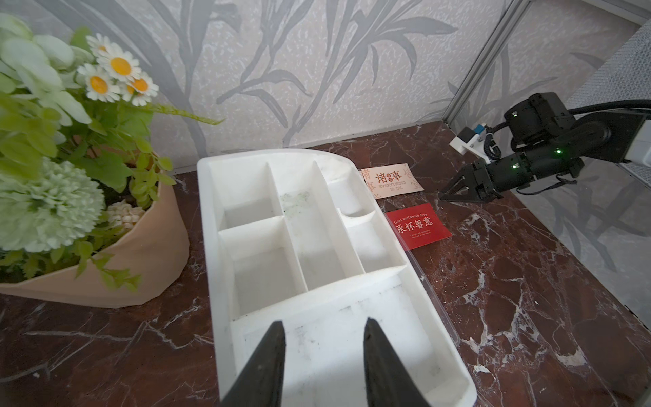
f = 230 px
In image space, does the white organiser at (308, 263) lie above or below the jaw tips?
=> above
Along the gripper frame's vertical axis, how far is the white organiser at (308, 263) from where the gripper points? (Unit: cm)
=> 6.5 centimeters down
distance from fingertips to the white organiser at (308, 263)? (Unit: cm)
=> 13.3 centimeters
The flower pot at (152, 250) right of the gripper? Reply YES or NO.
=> NO
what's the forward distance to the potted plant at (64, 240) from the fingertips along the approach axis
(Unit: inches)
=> 3.0 inches
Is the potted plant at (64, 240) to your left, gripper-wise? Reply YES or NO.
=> YES
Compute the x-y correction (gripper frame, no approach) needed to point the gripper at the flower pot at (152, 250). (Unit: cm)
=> 21.6 centimeters left, 9.2 centimeters down
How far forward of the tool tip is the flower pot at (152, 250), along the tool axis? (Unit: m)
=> 0.168 meters
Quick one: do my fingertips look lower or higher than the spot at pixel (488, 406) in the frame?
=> higher
